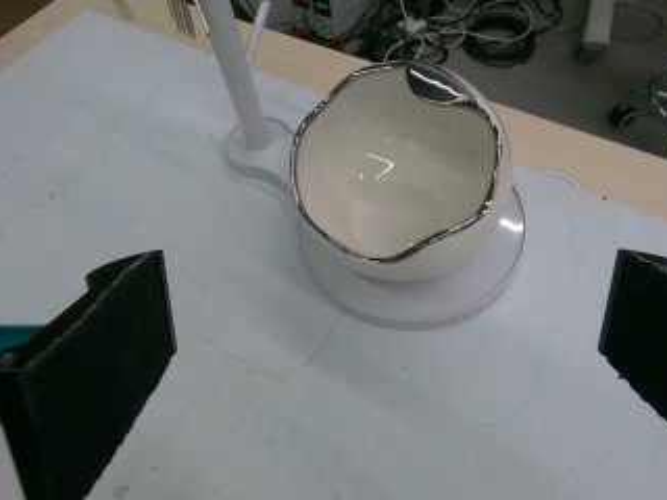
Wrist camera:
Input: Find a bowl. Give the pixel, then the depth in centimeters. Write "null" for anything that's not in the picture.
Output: (397, 165), 33.2cm
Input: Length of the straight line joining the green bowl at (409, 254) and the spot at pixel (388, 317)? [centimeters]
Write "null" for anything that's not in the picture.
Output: null
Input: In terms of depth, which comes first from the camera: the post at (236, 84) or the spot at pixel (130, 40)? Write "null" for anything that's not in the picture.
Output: post at (236, 84)
